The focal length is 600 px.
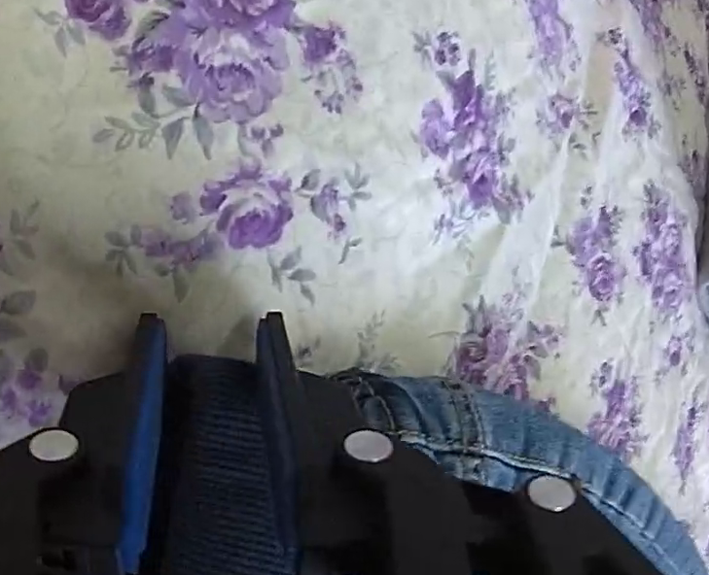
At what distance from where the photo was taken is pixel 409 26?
163mm

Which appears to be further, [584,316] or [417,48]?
[584,316]

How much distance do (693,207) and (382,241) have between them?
28.1 centimetres

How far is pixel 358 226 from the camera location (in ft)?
0.494

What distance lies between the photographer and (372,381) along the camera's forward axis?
0.144 metres

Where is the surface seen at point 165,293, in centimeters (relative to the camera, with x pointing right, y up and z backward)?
(-3.8, -0.2, -11.8)

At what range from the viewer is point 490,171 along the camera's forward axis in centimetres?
18.9

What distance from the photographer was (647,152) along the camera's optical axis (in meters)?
0.291

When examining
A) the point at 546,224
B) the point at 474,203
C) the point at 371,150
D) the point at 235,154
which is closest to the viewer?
the point at 235,154

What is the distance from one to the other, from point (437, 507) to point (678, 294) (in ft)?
0.966

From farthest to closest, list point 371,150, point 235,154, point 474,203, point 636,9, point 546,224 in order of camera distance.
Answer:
point 636,9
point 546,224
point 474,203
point 371,150
point 235,154

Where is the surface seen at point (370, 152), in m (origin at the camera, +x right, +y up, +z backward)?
(0.004, 0.035, -0.152)

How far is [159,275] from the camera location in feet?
0.384

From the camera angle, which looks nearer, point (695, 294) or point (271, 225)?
point (271, 225)

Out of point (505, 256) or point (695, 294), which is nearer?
point (505, 256)

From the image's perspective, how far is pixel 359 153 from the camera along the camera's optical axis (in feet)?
0.491

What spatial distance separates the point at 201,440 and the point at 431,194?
3.79 inches

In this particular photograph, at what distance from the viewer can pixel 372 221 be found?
15.3 cm

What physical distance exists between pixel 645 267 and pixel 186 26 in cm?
25.1

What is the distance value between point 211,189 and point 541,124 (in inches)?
5.60

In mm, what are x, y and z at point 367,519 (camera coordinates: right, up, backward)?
(3, -30, -73)

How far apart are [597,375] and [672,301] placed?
0.312ft

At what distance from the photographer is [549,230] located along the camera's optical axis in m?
0.219
